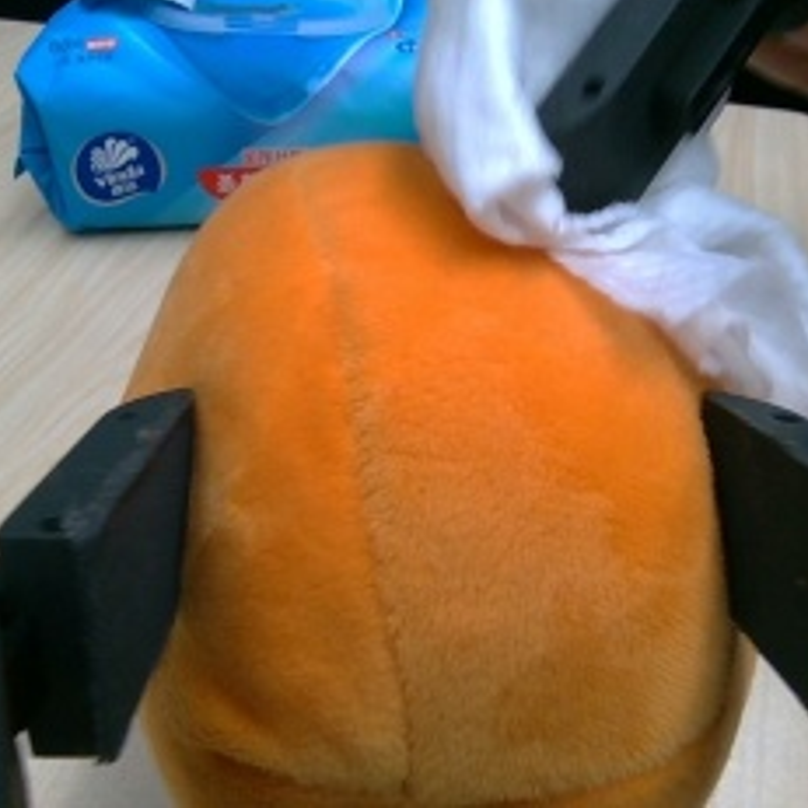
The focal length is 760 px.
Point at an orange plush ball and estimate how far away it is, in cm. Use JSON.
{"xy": [456, 641], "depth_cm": 7.4}
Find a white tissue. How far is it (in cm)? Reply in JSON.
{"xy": [690, 257], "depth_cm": 10.5}
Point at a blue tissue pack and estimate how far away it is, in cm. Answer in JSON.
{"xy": [180, 96], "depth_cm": 28.7}
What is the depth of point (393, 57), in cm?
29.0
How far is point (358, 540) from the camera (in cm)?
7.5
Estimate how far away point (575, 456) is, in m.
0.08
